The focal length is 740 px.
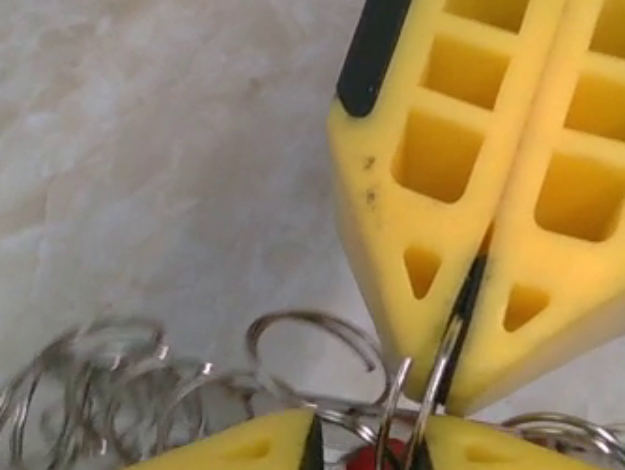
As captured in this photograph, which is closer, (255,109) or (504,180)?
(504,180)

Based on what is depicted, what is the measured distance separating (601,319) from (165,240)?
1.063 ft

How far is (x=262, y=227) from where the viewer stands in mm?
387

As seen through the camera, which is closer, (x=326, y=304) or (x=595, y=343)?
(x=595, y=343)

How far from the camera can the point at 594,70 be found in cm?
9.1

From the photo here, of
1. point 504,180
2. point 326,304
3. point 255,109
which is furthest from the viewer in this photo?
point 255,109

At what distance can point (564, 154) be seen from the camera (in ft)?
0.298

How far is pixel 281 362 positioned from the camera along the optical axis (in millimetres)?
349

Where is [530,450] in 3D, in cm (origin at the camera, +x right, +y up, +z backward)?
(2.4, -2.3, -8.0)

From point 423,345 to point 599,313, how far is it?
0.89 inches

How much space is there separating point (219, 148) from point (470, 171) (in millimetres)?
331

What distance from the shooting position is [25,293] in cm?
40.3

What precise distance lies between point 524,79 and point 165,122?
36.7 cm

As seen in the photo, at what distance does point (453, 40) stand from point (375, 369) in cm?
25.1

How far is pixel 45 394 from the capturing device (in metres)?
0.371

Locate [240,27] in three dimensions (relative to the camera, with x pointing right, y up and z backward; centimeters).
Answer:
(-4.5, 13.2, -46.3)

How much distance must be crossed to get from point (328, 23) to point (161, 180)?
0.458ft

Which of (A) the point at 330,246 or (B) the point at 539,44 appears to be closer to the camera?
(B) the point at 539,44

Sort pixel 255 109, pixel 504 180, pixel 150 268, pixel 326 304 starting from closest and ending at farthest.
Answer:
pixel 504 180
pixel 326 304
pixel 150 268
pixel 255 109

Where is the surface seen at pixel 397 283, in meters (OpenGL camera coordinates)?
(0.011, -0.006, -0.093)

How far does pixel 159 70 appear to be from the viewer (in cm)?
46.0

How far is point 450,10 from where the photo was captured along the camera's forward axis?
0.099 m

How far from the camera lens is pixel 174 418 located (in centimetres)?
34.7
